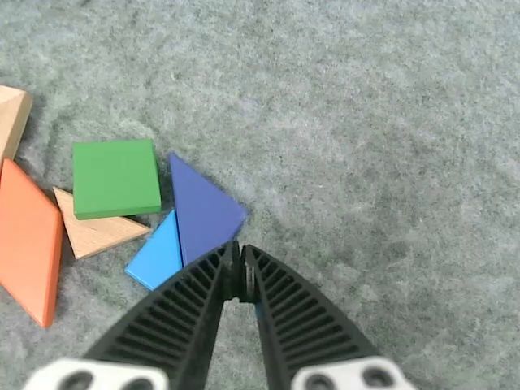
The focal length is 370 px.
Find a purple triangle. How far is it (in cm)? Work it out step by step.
Location: (210, 218)
Edges: (176, 209), (236, 202)
Span in the image = √((236 - 176)² + (209 - 202)²) = 60 px
Real span ≈ 2.8 cm
Distance from the camera = focal length · real span / span in the image = 370 · 2.8 / 60 = 17.3 cm
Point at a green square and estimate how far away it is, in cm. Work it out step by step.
Location: (116, 180)
Edges: (114, 141), (117, 215)
Span in the image = √((117 - 114)² + (215 - 141)²) = 74 px
Real span ≈ 3.5 cm
Distance from the camera = focal length · real span / span in the image = 370 · 3.5 / 74 = 17.5 cm
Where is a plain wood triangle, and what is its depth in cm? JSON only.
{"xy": [91, 236], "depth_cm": 16.1}
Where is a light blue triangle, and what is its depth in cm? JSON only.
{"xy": [156, 263], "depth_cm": 16.1}
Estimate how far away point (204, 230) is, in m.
0.169
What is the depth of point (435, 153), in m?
0.211
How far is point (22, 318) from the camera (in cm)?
15.3
